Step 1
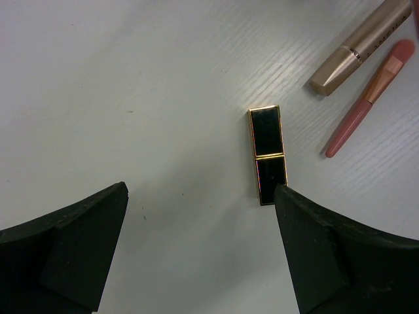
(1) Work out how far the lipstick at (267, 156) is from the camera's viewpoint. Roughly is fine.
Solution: around 8 inches
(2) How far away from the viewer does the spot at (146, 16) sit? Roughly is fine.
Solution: around 8 inches
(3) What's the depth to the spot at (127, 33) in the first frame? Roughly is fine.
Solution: around 8 inches
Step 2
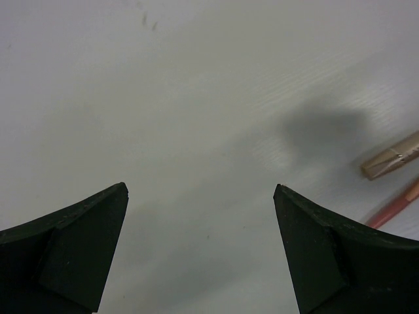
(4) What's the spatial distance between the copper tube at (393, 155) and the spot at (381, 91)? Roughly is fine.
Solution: around 3 inches
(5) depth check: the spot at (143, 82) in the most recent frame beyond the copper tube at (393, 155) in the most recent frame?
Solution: yes
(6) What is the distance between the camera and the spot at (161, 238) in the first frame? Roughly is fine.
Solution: around 9 inches
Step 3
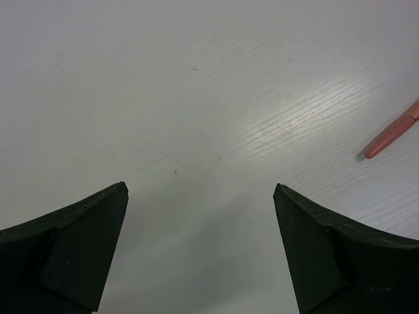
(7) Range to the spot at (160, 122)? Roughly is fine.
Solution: around 9 inches
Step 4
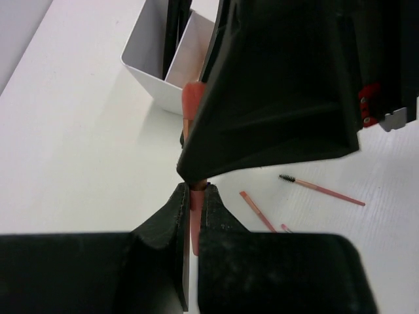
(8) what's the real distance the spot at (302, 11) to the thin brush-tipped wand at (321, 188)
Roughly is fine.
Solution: around 12 inches
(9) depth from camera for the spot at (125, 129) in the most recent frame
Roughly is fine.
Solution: around 16 inches
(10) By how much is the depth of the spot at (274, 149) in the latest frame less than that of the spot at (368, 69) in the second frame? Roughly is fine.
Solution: 6 inches
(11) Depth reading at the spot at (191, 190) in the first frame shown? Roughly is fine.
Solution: around 9 inches
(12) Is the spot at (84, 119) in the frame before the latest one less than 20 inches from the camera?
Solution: yes
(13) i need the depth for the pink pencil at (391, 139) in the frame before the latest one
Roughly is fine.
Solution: around 8 inches
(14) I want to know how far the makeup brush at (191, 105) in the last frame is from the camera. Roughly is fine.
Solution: around 5 inches
